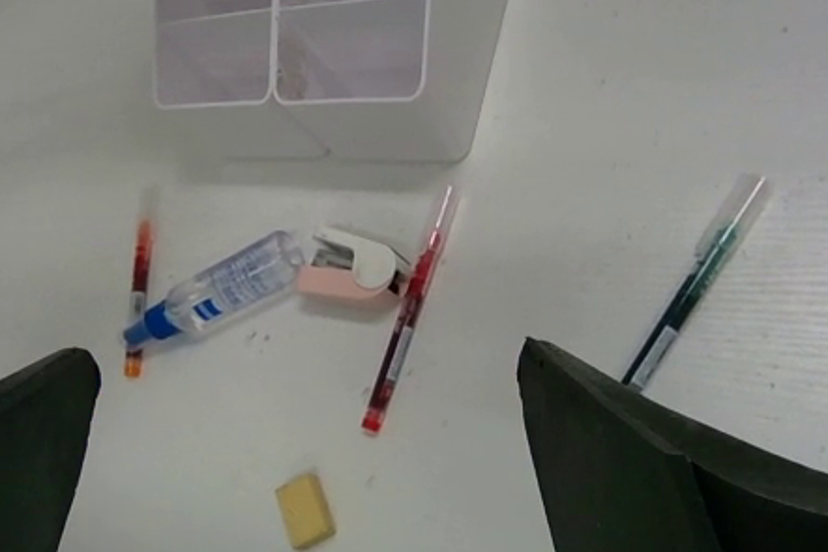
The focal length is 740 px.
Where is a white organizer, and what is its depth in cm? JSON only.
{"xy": [330, 21], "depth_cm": 40.3}
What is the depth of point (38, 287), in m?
0.570
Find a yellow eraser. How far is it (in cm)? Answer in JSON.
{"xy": [300, 498], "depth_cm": 38.7}
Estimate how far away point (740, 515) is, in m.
0.068
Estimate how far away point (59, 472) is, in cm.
13.0
